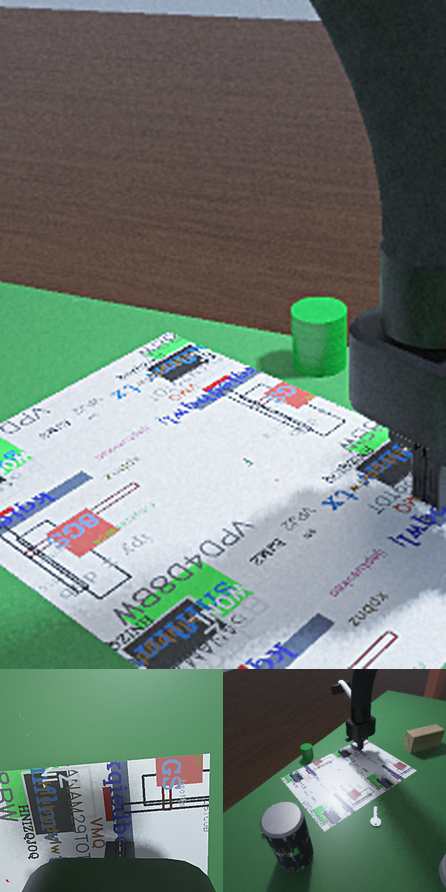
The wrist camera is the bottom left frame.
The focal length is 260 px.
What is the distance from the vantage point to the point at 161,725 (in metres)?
0.145

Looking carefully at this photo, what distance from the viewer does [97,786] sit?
157 millimetres

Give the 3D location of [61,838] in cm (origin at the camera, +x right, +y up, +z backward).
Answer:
(-3.2, -3.7, -16.8)

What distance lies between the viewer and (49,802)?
16.1cm

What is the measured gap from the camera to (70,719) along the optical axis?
0.145 metres

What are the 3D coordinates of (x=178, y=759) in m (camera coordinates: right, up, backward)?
(0.039, 0.012, -0.151)

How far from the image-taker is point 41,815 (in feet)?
0.537

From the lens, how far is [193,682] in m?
0.137

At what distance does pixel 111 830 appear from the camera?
0.166 m

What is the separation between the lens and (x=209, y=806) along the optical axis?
0.525 ft

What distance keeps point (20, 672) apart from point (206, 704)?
10.0 cm

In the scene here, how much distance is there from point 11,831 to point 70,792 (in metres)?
0.046

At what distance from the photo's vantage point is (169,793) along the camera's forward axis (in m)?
0.157

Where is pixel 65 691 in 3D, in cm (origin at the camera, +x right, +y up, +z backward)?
(-2.5, 4.7, -14.0)
